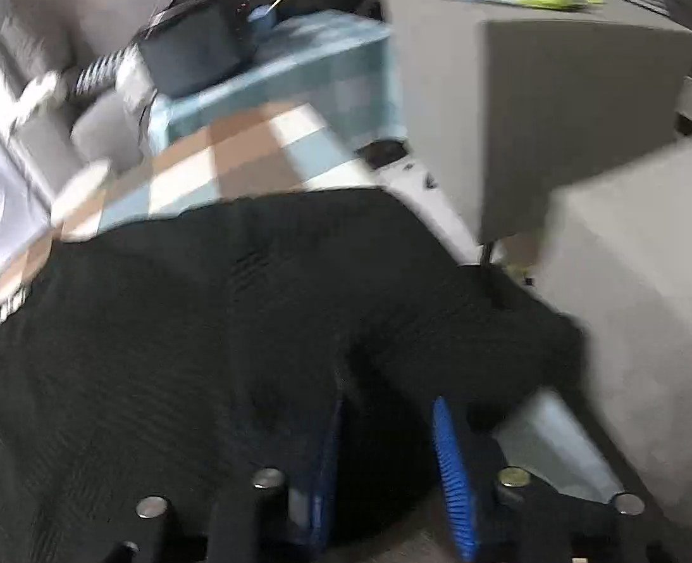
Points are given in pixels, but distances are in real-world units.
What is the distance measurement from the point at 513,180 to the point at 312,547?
1.813ft

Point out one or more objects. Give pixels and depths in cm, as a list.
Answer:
- grey box-shaped block (554, 107): 42.6 cm
- black ribbed knit sweater (168, 354): 19.1 cm

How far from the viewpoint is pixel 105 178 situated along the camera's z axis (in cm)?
109.6

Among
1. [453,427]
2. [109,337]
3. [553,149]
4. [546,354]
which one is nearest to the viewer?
[453,427]

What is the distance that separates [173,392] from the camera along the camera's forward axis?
0.174 m

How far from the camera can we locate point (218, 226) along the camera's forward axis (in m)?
0.248

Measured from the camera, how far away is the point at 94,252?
27.6 cm

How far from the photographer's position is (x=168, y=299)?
0.219 m

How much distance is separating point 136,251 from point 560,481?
294 mm

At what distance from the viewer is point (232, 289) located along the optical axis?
0.210 metres

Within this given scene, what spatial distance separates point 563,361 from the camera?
14.7 centimetres

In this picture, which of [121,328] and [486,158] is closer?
[121,328]

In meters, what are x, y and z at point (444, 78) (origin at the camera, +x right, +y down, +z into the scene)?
(0.136, -0.300, 0.499)

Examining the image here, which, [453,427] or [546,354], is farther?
[546,354]

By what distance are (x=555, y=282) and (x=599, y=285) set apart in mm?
33

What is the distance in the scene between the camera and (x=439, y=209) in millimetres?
852

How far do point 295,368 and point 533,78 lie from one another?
17.62 inches

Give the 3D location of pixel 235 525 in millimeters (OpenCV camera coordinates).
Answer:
(-23, 46, 62)
